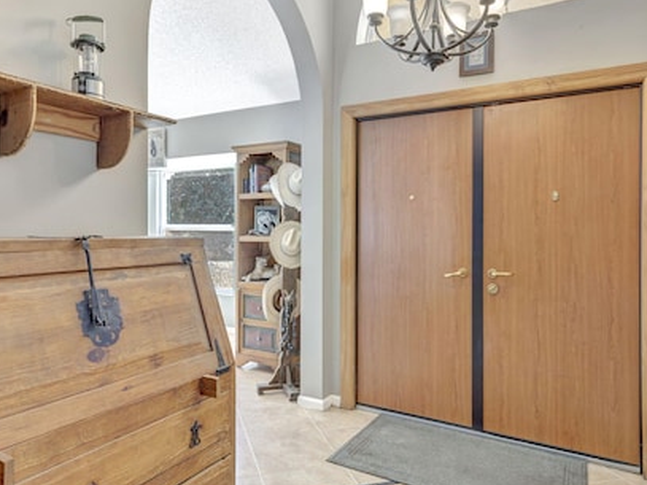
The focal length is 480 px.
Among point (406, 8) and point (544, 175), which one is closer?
point (406, 8)

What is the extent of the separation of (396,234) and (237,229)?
1841 millimetres

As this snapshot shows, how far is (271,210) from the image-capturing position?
4425 millimetres

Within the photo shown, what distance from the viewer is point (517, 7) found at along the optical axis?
9.19ft

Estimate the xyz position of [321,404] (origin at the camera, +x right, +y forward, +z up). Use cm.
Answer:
(-2, 329, -109)

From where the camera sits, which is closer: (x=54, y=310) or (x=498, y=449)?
(x=54, y=310)

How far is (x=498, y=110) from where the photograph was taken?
9.24 feet

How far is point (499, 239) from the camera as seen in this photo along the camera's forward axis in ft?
9.39

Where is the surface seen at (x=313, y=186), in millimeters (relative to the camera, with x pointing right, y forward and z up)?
(-68, 3229, 377)

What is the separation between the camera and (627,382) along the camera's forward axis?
8.51 feet

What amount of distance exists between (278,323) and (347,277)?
1.02 metres

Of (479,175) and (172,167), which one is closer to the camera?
(479,175)

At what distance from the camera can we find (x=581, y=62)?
256 centimetres

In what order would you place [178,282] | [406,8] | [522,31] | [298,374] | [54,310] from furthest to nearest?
1. [298,374]
2. [522,31]
3. [406,8]
4. [178,282]
5. [54,310]

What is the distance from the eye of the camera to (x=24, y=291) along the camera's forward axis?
1.09 metres

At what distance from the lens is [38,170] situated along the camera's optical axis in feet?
4.94

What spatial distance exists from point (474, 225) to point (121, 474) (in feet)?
7.64

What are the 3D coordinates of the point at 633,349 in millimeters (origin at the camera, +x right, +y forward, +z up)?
(1595, 2574, -546)

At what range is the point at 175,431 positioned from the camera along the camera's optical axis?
4.41 ft

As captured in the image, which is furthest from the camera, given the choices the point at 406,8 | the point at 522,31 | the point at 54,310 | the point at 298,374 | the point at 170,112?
the point at 170,112

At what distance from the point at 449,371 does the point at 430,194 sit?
3.61 ft

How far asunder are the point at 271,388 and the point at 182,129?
3199 millimetres

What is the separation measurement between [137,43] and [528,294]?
2.39 m
